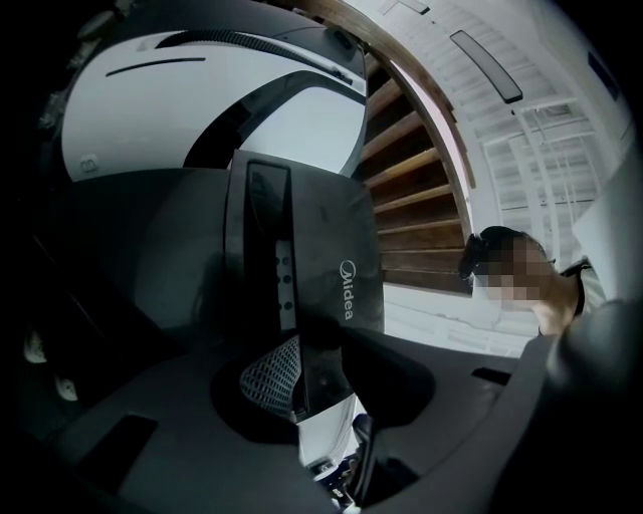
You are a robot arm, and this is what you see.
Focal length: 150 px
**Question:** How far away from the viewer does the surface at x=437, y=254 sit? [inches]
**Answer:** 54.6 inches

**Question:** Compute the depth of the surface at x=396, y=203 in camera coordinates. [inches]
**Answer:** 54.3 inches

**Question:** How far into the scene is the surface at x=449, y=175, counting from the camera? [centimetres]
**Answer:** 83.1 centimetres

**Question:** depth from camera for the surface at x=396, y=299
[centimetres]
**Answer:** 183.8 centimetres

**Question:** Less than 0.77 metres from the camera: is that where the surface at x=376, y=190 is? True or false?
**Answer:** false

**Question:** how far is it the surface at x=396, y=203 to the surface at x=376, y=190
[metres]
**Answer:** 0.276 metres

